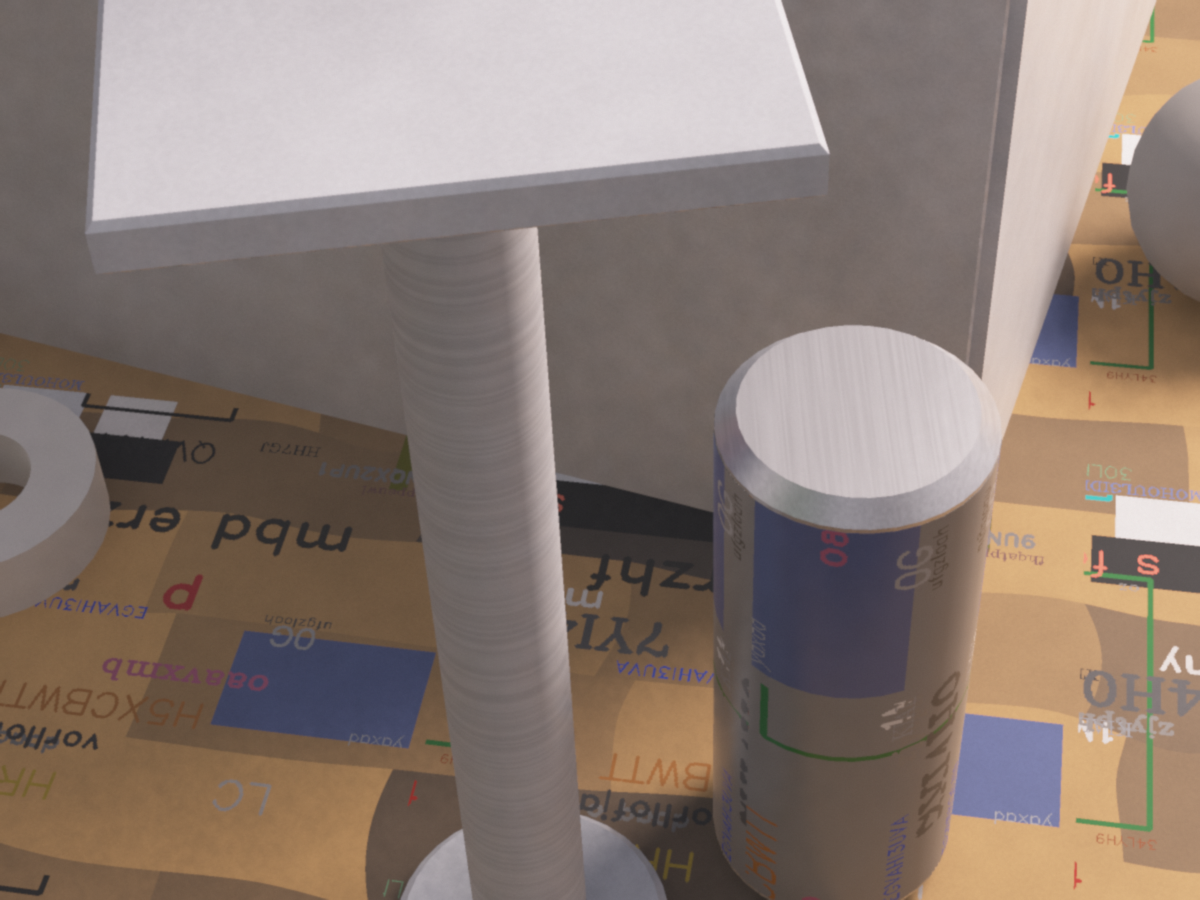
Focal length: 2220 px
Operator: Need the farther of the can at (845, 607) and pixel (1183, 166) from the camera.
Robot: pixel (1183, 166)
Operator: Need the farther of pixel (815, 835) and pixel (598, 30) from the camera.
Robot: pixel (815, 835)
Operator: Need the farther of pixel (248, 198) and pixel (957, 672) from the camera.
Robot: pixel (957, 672)
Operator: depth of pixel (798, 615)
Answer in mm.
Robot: about 414 millimetres
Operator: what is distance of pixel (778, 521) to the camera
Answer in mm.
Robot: about 399 millimetres
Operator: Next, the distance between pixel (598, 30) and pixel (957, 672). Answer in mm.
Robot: about 203 millimetres
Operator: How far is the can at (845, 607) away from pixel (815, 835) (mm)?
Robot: about 74 millimetres
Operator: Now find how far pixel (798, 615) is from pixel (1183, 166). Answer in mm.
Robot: about 229 millimetres
